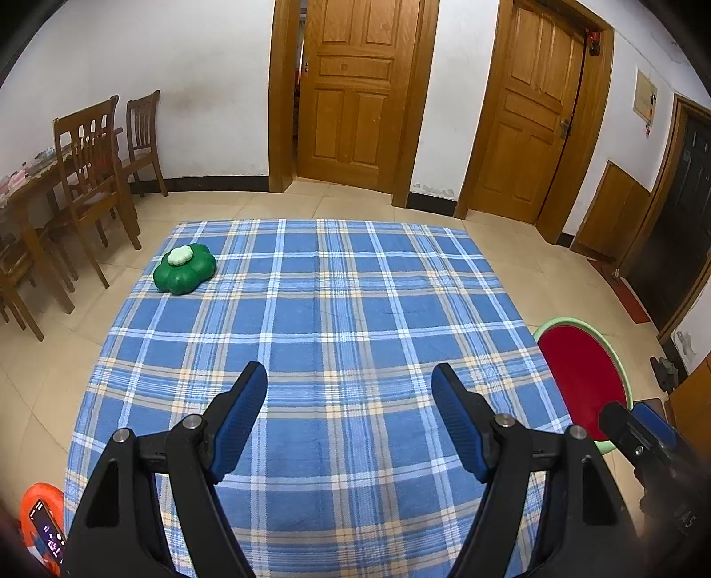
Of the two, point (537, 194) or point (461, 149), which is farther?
point (537, 194)

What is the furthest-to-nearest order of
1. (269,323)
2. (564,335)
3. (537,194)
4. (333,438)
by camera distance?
1. (537,194)
2. (564,335)
3. (269,323)
4. (333,438)

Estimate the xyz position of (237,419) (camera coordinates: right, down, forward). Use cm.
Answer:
(-3.8, 4.1, 7.8)

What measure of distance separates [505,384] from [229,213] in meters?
1.76

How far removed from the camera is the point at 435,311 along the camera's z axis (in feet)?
1.09

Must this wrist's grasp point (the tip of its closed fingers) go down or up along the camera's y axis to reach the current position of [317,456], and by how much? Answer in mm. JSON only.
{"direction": "down", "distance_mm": 100}

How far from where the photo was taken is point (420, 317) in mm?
322

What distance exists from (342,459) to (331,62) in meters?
2.13

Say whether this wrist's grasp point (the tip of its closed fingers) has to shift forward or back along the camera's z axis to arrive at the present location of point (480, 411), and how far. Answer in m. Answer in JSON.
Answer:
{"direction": "back", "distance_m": 0.053}

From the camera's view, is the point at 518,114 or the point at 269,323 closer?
the point at 269,323

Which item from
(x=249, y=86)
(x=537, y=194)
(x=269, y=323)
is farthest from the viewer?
(x=537, y=194)

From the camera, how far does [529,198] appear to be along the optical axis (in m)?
1.84

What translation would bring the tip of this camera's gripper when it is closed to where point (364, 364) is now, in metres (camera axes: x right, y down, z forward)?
(0.012, 0.036, 0.139)

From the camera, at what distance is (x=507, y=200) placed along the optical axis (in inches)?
74.07

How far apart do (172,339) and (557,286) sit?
6.097 feet

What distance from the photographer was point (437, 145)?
4.881 ft

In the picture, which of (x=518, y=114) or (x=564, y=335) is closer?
(x=564, y=335)

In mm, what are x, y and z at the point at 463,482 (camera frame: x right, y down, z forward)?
(96, 163, 181)

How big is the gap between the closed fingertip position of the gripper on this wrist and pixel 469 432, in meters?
0.07

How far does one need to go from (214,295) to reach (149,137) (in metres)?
2.15

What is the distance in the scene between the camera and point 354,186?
79.18 inches

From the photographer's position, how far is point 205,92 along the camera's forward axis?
129.4 cm

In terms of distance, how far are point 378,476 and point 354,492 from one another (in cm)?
2.5

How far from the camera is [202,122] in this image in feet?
4.79

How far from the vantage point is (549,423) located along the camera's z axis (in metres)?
0.22

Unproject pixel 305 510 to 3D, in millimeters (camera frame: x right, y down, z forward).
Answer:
(-36, 168, 162)

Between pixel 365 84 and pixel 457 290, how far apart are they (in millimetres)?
1802
